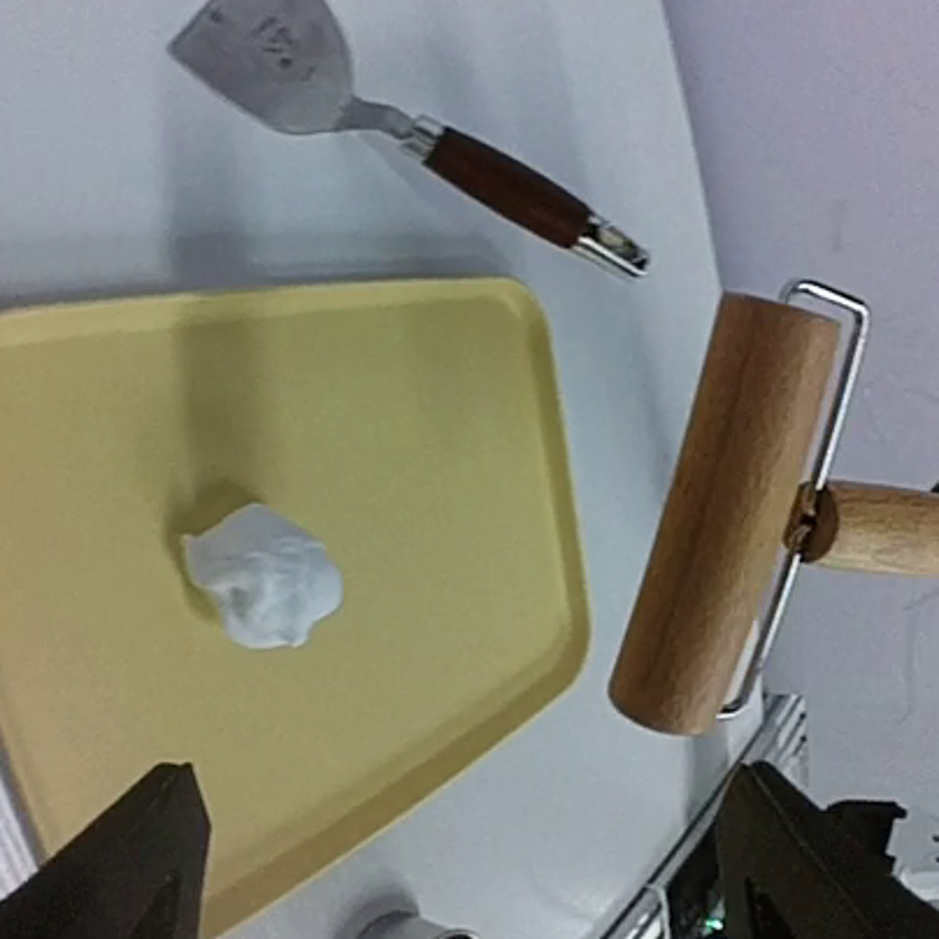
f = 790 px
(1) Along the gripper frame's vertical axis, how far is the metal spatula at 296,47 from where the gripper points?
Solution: The up/down move of the end effector in its own frame that lines it up with the metal spatula at 296,47 is 90 mm up.
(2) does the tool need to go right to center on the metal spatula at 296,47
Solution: no
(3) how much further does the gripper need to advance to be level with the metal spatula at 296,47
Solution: The forward distance from the fingertips along the gripper's axis to the metal spatula at 296,47 is 282 mm.
